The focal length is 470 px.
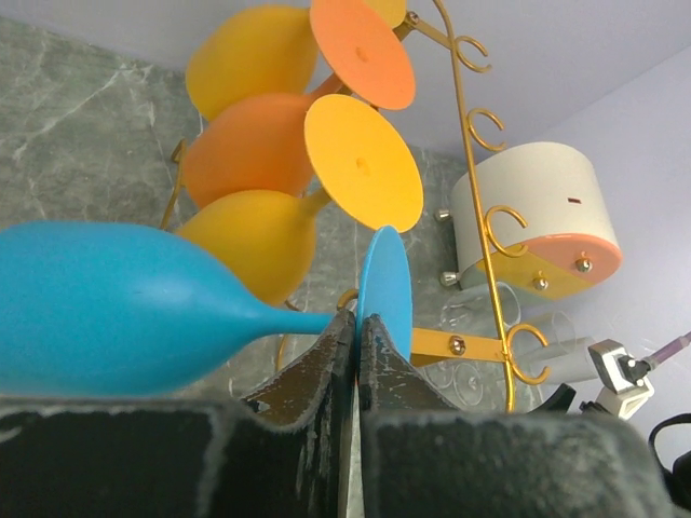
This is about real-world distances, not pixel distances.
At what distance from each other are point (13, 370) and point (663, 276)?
2.796 ft

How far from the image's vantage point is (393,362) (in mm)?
97

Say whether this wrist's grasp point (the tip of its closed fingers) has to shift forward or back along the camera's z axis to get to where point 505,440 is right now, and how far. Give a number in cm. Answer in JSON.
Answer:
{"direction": "back", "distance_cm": 11.7}

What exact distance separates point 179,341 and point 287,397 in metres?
0.111

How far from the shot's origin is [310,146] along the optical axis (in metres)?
0.200

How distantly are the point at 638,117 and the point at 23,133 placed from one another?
88.5 cm

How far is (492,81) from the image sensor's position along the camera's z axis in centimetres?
73.2

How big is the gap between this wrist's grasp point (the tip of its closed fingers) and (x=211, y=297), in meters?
0.064

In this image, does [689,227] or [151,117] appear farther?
[689,227]

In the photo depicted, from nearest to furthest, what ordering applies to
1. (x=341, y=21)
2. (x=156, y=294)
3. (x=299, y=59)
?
(x=156, y=294), (x=341, y=21), (x=299, y=59)

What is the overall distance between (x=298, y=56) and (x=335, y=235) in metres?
0.344

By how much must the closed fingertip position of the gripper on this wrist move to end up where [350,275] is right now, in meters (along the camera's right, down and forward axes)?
(0.003, 0.005, 0.501)

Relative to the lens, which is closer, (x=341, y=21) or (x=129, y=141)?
(x=341, y=21)

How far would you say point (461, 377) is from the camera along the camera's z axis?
0.715 metres

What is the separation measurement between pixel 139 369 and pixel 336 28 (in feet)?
0.624

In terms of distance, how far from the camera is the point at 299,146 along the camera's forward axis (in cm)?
30.4

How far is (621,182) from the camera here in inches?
31.20

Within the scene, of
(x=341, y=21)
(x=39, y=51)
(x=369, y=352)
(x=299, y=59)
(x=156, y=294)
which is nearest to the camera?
(x=369, y=352)

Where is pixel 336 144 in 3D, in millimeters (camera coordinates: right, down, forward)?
(-4, -53, 214)

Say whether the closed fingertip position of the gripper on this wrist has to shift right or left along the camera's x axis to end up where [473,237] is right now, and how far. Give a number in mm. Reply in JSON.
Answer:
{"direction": "right", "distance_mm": 191}

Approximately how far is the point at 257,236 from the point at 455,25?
0.497 metres

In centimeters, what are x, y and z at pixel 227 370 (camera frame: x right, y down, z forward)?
(-12.3, 11.7, 49.8)

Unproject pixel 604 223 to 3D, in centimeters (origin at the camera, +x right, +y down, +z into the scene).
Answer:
(37.0, -5.0, 63.9)

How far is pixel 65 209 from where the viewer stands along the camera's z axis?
460mm

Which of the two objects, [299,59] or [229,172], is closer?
[229,172]

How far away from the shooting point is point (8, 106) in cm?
46.2

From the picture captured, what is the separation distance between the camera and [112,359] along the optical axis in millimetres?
174
